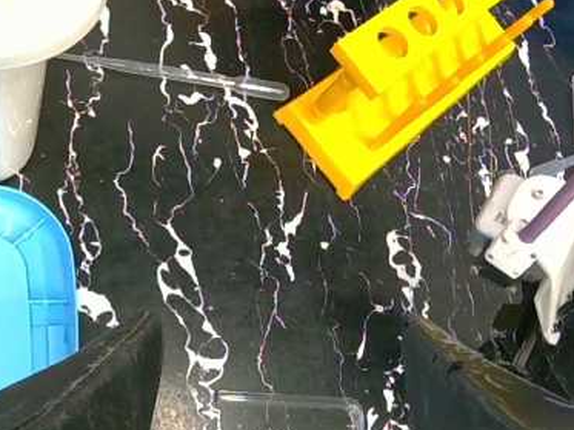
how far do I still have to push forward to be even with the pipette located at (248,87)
27.2 cm

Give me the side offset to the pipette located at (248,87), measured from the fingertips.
Left: 2.6 cm

